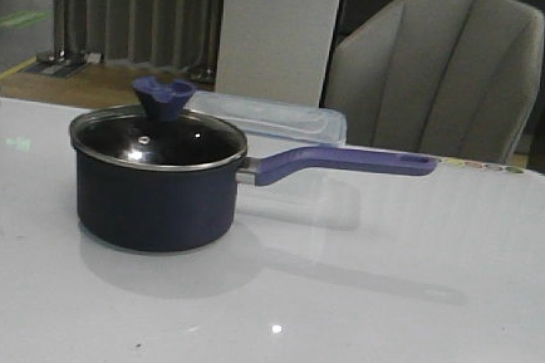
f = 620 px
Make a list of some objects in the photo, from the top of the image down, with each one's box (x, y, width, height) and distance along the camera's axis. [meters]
- dark blue saucepan: [70, 77, 367, 175]; 0.538 m
- clear plastic container: [187, 90, 160, 56]; 0.732 m

